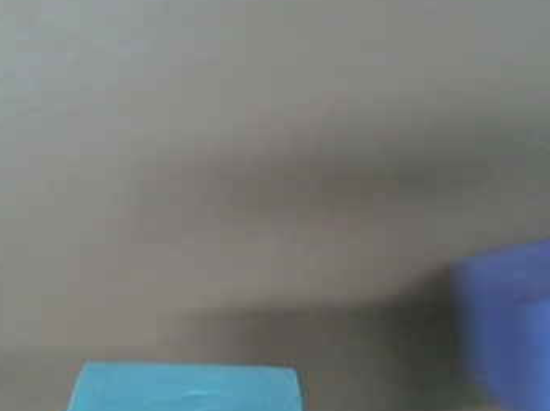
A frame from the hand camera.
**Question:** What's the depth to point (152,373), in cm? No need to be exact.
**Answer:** Estimated at 17 centimeters.

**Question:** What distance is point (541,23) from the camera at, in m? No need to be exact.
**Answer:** Roughly 0.26 meters.

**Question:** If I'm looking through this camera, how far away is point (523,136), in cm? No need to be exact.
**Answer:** About 27 centimeters.

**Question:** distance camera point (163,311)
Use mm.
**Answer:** I'd estimate 275 millimeters.

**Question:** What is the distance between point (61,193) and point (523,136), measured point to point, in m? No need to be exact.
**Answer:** Straight line: 0.20 meters.

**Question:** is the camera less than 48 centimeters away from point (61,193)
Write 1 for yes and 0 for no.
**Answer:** 1

